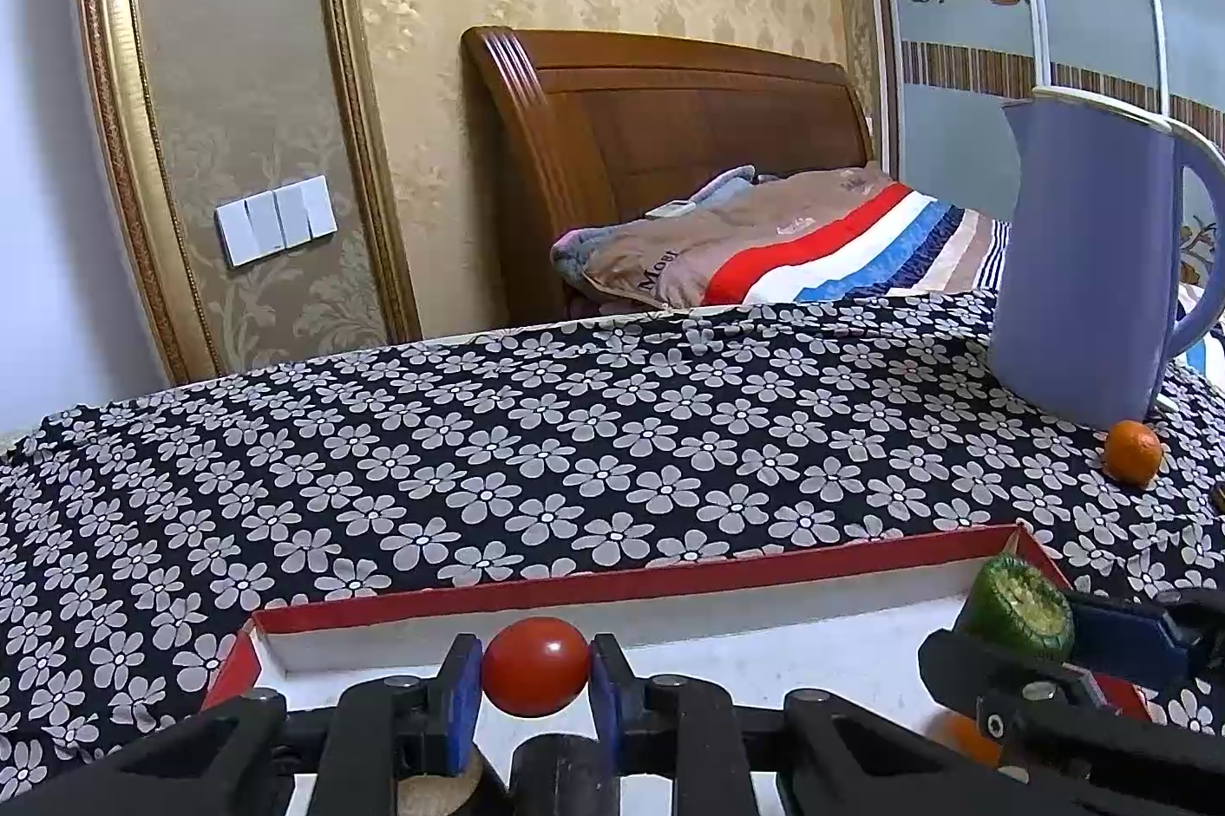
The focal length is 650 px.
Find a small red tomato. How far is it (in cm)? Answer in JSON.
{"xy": [538, 659], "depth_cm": 13.6}
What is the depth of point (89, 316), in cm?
74.9
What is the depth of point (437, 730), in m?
0.102
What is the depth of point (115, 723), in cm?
22.8
